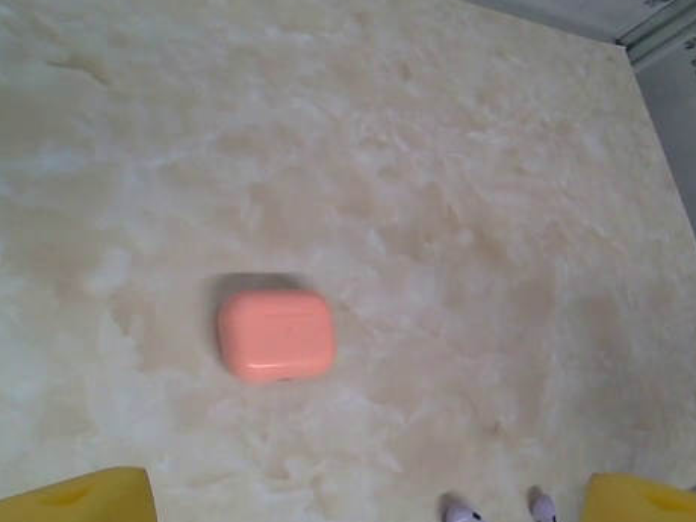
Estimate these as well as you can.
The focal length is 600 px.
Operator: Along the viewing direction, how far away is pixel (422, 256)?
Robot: Its depth is about 38.7 cm.
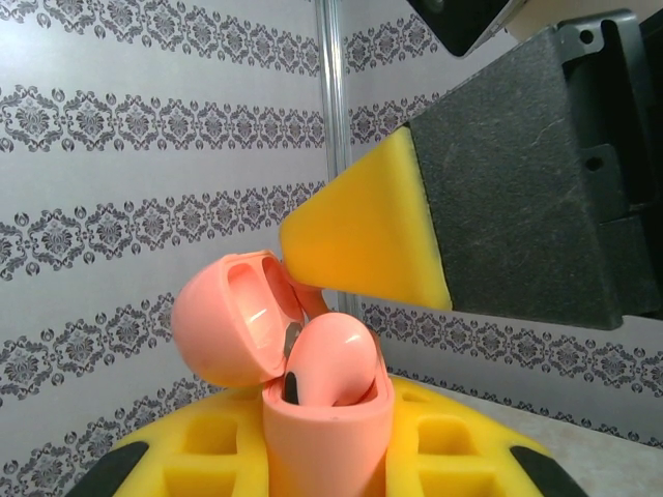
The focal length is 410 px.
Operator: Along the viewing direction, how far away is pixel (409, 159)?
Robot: Its depth is about 7.5 cm.
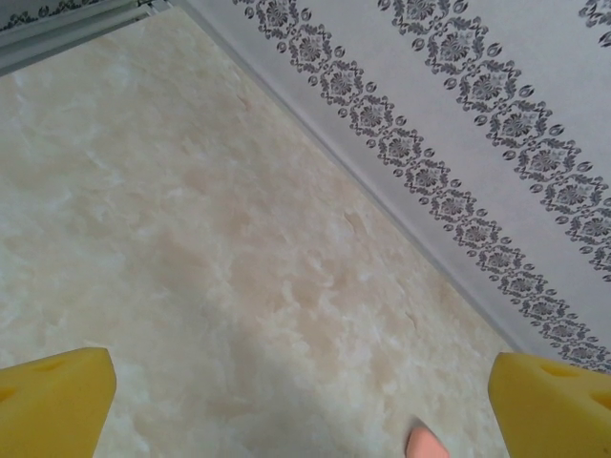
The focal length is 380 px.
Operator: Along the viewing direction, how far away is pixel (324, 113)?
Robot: Its depth is about 54.2 cm.
